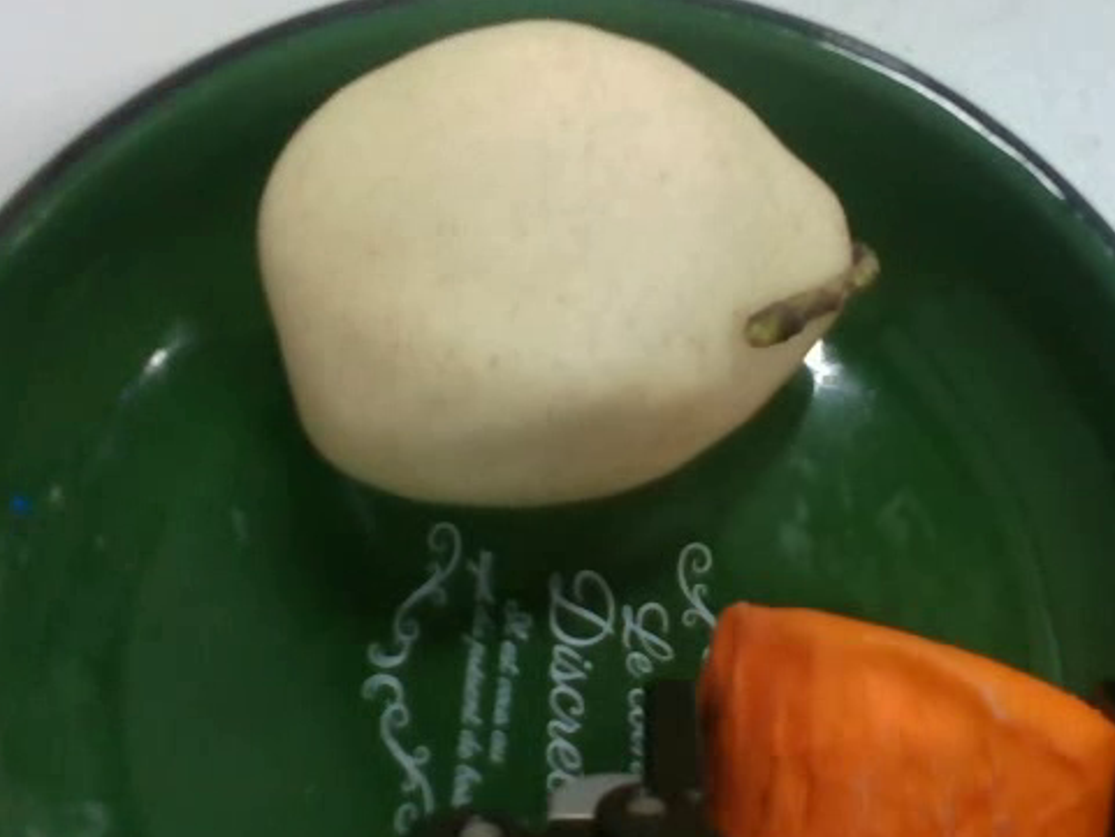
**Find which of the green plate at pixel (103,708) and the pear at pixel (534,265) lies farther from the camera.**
green plate

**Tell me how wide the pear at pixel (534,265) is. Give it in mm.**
83

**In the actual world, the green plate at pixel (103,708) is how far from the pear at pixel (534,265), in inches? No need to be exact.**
4

